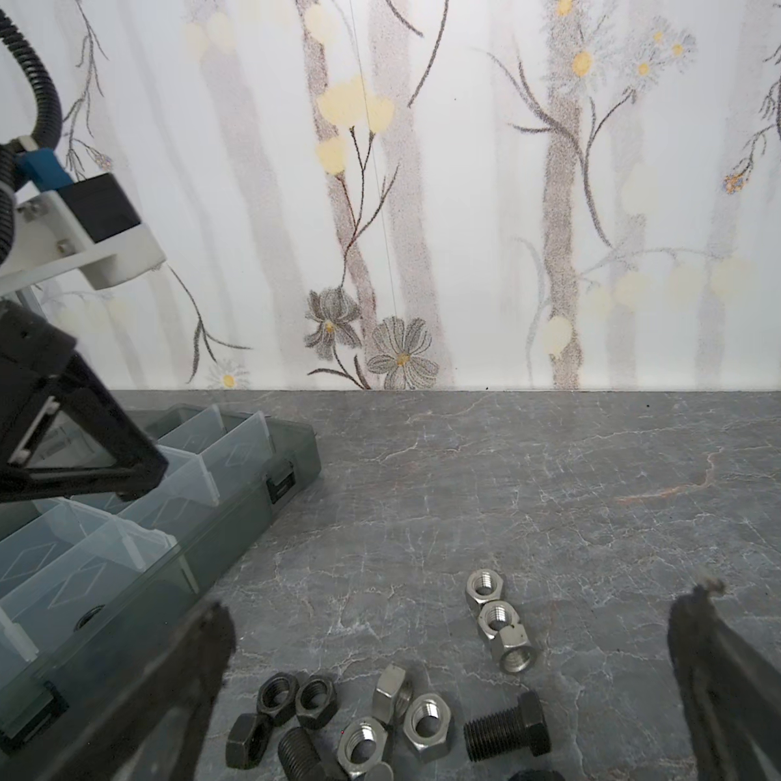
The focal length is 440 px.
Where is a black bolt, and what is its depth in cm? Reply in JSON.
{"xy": [513, 727], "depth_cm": 21.9}
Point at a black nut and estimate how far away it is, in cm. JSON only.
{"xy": [317, 695], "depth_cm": 25.9}
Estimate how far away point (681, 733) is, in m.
0.221
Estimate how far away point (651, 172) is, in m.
0.452
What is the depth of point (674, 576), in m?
0.296
